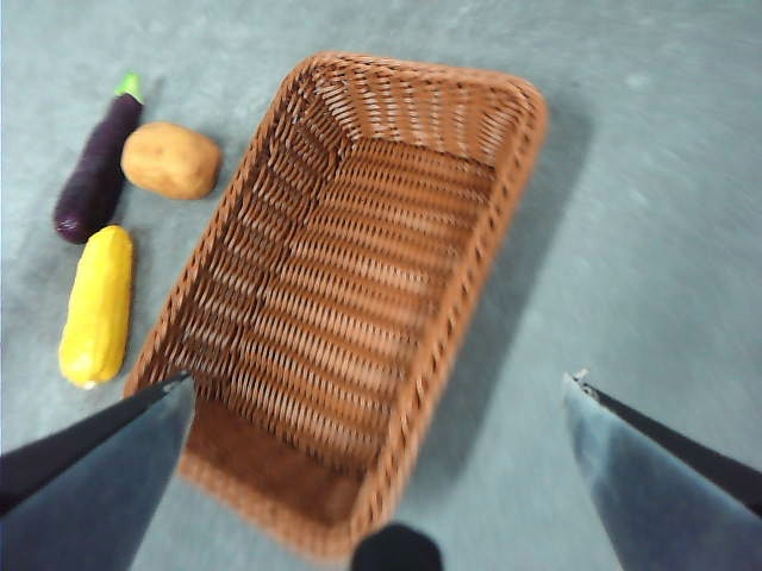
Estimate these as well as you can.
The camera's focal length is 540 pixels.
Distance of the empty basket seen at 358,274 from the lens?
about 37.4 cm

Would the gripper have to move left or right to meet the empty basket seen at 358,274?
left

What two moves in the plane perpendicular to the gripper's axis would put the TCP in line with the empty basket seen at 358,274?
left by 2.1 cm, down by 5.7 cm

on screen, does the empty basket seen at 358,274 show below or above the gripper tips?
above

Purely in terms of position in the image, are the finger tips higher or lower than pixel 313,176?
lower

